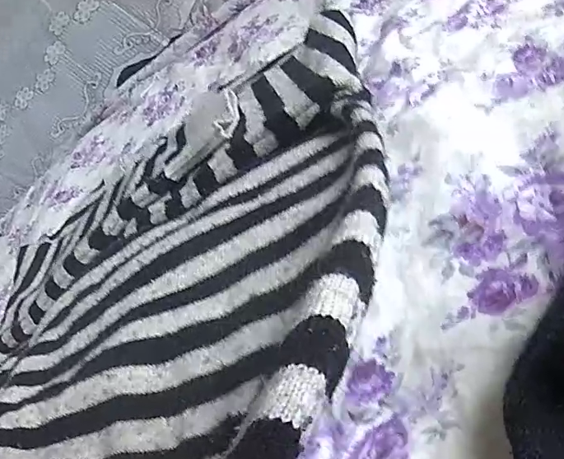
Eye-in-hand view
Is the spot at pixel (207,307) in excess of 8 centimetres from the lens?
yes
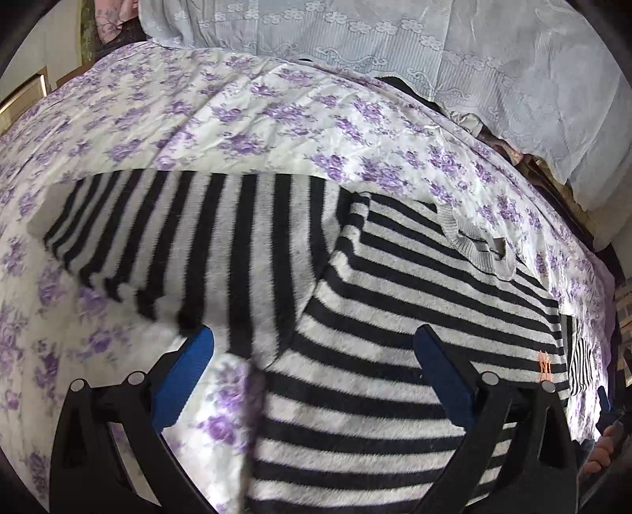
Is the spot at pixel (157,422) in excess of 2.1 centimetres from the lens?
yes
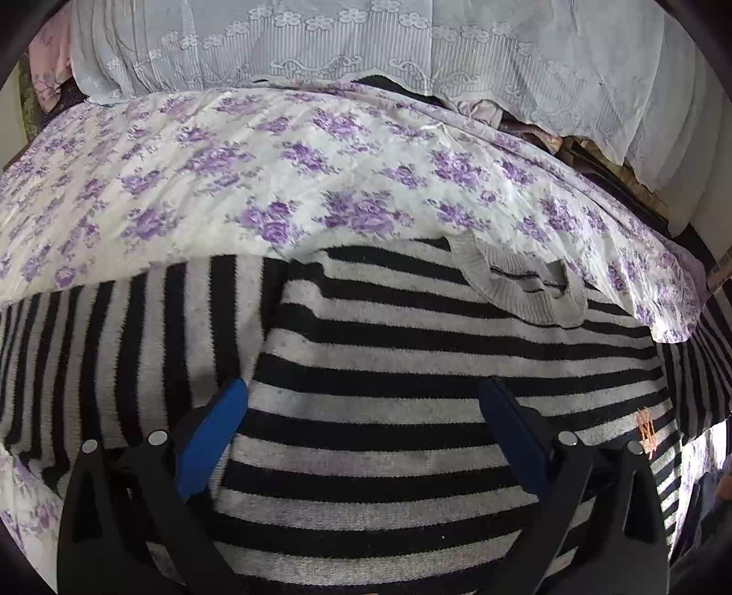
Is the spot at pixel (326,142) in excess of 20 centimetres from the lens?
yes
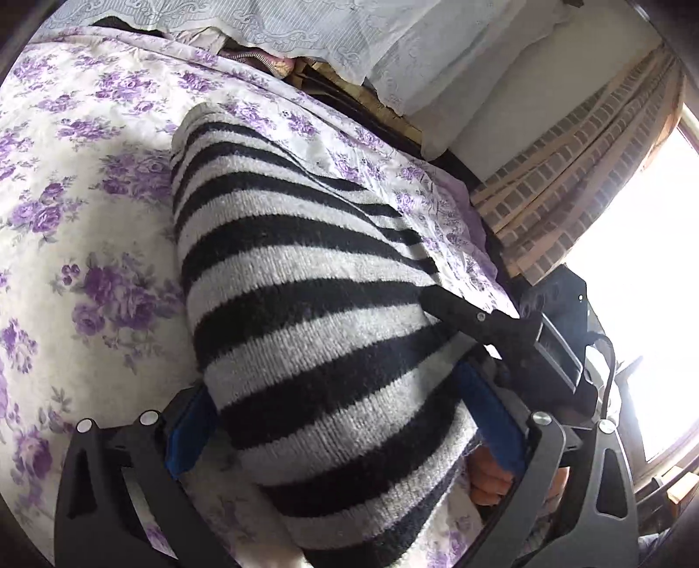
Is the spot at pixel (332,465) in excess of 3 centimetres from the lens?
yes
